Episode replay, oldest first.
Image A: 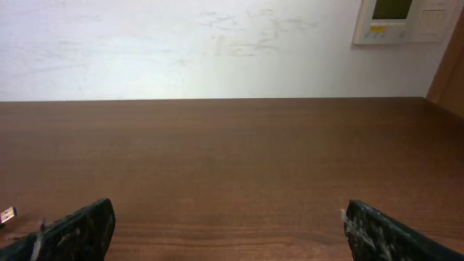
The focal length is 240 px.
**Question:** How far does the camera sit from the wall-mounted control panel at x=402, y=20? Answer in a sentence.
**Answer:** From where the picture was taken, the wall-mounted control panel at x=402, y=20 is about 0.545 metres away.

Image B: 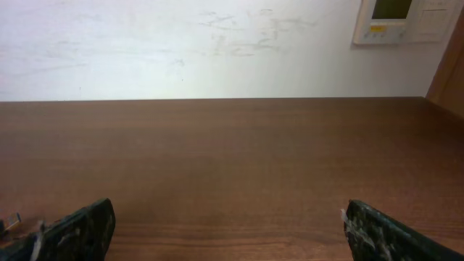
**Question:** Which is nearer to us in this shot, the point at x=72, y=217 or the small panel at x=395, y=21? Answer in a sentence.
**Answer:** Of the point at x=72, y=217 and the small panel at x=395, y=21, the shallower in depth is the point at x=72, y=217.

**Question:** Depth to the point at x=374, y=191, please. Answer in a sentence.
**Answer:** The distance from the camera to the point at x=374, y=191 is 0.337 metres.

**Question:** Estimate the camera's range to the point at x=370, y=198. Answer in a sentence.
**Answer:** The distance from the camera to the point at x=370, y=198 is 0.326 metres.

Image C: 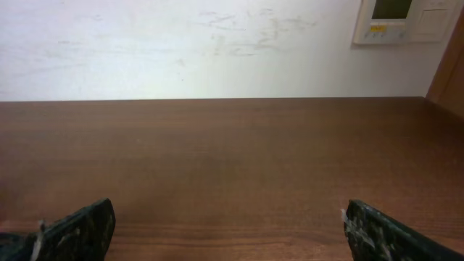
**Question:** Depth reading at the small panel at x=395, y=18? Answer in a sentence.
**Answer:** The small panel at x=395, y=18 appears at a camera distance of 0.542 metres.

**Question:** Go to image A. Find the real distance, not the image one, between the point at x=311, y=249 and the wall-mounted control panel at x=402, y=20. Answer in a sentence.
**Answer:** As the crow flies, the point at x=311, y=249 to the wall-mounted control panel at x=402, y=20 is 0.575 metres.

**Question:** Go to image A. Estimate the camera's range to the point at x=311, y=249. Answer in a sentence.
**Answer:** The z-distance from the camera to the point at x=311, y=249 is 0.260 metres.

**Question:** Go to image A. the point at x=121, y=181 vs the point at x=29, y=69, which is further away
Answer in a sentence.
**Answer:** Of the point at x=121, y=181 and the point at x=29, y=69, the one with the larger depth is the point at x=29, y=69.

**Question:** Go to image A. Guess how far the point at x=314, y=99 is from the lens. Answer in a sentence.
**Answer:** Seen from the camera, the point at x=314, y=99 lies at a depth of 0.629 metres.

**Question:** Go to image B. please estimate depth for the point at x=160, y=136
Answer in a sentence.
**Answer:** The depth of the point at x=160, y=136 is 0.467 metres.

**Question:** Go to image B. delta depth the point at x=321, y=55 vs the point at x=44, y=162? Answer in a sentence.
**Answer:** From the camera, the point at x=321, y=55 is more distant than the point at x=44, y=162 by 0.191 metres.

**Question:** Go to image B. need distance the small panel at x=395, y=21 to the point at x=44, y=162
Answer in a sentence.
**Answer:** The distance from the small panel at x=395, y=21 to the point at x=44, y=162 is 0.784 metres.

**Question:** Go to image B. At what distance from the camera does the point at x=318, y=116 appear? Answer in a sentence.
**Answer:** The range from the camera to the point at x=318, y=116 is 0.544 metres.

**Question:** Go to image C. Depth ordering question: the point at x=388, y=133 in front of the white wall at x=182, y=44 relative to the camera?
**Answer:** yes

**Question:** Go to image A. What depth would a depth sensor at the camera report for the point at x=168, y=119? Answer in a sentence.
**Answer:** The camera sees the point at x=168, y=119 at a depth of 0.528 metres.

